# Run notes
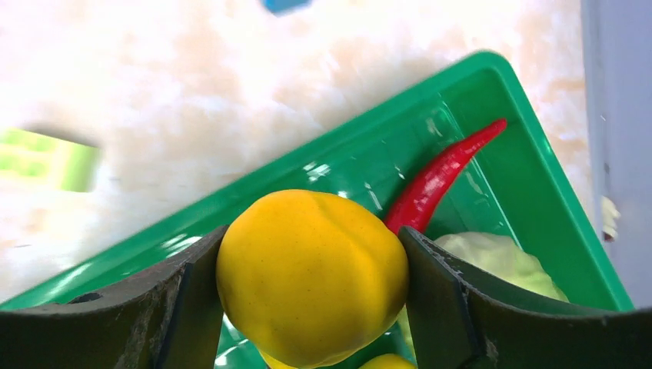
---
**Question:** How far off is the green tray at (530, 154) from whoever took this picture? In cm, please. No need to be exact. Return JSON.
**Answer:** {"result_cm": 21}

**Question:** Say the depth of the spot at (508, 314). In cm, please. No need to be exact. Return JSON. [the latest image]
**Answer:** {"result_cm": 6}

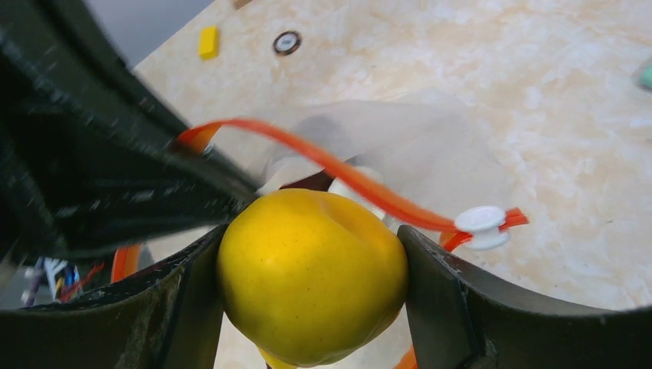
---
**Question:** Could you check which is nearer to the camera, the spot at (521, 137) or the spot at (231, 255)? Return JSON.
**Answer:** {"result": "spot at (231, 255)"}

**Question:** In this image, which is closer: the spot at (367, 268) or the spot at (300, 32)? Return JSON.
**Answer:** {"result": "spot at (367, 268)"}

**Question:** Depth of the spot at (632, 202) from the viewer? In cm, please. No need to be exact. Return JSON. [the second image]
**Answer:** {"result_cm": 26}

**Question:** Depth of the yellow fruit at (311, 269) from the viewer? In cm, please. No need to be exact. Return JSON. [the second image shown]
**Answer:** {"result_cm": 10}

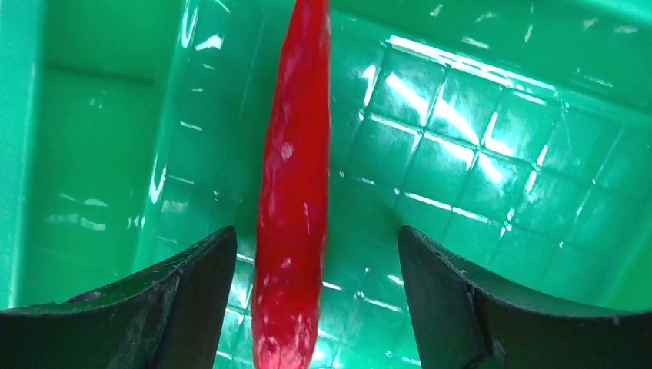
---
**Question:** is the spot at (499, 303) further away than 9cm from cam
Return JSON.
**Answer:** {"result": false}

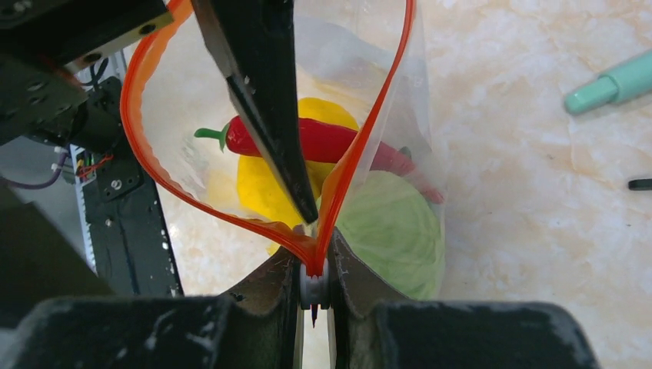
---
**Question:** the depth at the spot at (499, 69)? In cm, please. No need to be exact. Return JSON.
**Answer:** {"result_cm": 36}

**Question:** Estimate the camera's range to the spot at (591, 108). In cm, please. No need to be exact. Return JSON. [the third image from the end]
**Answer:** {"result_cm": 30}

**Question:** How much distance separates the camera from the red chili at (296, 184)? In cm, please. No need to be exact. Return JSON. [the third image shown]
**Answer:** {"result_cm": 12}

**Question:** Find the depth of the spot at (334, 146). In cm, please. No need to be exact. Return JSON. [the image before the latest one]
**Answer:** {"result_cm": 15}

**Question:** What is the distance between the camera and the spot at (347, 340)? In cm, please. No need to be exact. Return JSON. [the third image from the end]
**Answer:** {"result_cm": 10}

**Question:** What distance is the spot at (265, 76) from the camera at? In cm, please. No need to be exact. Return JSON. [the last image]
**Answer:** {"result_cm": 8}

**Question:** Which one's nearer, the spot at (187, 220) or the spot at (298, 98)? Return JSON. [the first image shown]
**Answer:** {"result": "spot at (187, 220)"}

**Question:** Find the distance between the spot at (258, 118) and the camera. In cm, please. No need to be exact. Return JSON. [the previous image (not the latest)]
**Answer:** {"result_cm": 14}

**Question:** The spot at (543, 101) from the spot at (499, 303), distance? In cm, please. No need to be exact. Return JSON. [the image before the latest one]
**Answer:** {"result_cm": 11}

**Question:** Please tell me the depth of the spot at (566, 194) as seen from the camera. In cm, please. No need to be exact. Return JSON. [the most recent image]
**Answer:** {"result_cm": 32}

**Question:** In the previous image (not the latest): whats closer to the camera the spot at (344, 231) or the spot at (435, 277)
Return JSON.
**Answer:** {"result": "spot at (435, 277)"}

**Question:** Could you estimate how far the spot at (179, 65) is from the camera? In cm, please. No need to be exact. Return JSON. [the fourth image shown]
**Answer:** {"result_cm": 50}

